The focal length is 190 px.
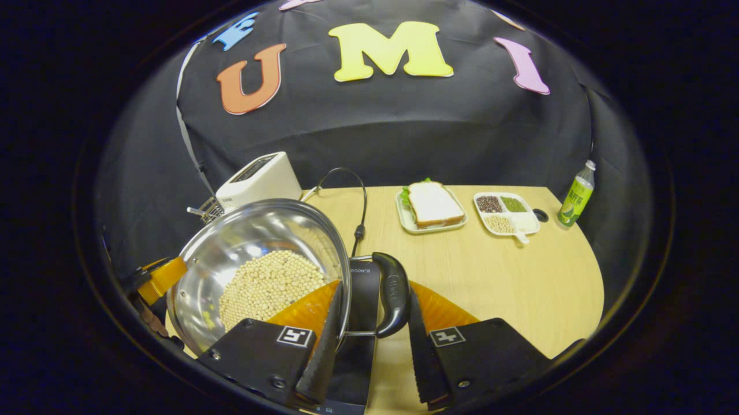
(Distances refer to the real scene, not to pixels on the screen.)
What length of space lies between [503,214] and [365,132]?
0.488 meters

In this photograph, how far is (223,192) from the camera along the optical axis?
0.305 meters

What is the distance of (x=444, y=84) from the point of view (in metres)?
0.409

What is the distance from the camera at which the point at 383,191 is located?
1.728 feet

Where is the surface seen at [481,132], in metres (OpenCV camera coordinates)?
(0.369, -0.303, 0.488)

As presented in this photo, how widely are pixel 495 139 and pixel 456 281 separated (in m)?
0.551

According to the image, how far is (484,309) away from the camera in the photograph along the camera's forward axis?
0.718ft

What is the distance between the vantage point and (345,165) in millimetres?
637

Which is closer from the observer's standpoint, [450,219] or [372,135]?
[450,219]

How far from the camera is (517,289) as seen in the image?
22.7 cm

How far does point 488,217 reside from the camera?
1.203ft

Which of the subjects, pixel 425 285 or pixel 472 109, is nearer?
pixel 425 285

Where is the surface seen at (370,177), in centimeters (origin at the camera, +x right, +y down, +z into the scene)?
(-0.3, -14.3, 66.0)

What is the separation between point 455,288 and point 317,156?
0.609 metres

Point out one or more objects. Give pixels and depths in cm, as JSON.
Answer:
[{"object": "cooktop", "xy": [361, 323], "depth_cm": 18.7}]

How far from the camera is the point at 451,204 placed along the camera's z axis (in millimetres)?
389

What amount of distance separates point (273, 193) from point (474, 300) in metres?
0.486
